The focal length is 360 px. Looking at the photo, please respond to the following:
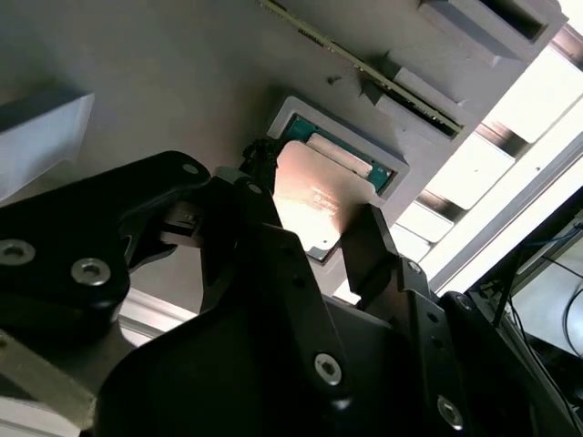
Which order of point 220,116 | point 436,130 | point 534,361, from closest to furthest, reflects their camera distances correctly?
point 436,130, point 220,116, point 534,361

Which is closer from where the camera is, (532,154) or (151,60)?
(151,60)

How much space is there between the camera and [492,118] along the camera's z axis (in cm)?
15.3

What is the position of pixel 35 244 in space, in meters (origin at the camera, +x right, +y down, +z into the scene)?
(-0.047, 0.005, 0.066)

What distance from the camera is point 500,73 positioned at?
13.7 cm

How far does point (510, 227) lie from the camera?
18.0 cm

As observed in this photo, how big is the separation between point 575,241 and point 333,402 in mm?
1252

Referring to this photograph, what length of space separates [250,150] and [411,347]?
9.5cm

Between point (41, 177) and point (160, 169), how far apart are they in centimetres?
9.9

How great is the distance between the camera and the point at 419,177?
0.16m

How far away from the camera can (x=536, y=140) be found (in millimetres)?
158

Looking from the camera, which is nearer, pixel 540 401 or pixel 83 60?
pixel 540 401

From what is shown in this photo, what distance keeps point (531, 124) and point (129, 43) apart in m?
0.17

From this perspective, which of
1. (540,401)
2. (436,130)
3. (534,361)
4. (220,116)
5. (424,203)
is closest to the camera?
(540,401)

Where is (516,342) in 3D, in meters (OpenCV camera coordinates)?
(0.616, 0.347, 0.975)

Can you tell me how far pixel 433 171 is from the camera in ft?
0.52

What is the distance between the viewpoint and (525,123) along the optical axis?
15.4 cm

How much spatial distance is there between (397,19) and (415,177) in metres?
0.06

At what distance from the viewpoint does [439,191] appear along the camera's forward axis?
0.17 m

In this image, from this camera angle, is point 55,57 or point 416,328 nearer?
point 416,328

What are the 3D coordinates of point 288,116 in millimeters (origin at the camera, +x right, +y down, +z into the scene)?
(-1, -37, 135)

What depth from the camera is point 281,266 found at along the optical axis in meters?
0.08
